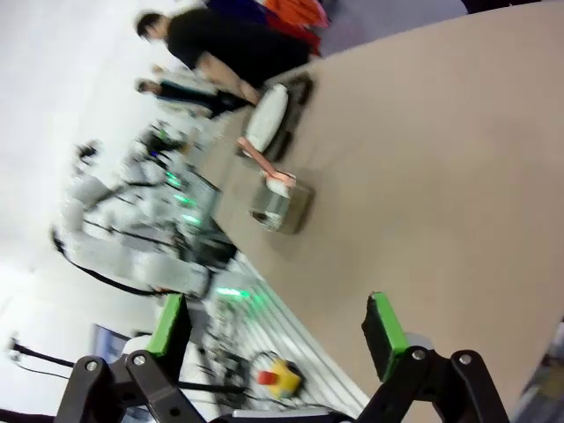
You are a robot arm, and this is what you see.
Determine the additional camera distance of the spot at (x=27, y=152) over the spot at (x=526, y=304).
about 322.2 cm
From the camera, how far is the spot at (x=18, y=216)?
about 366.5 cm
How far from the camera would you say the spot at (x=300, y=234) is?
about 65.5 cm
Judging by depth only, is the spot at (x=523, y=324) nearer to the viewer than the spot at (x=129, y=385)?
no
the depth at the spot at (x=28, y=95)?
about 321.7 cm
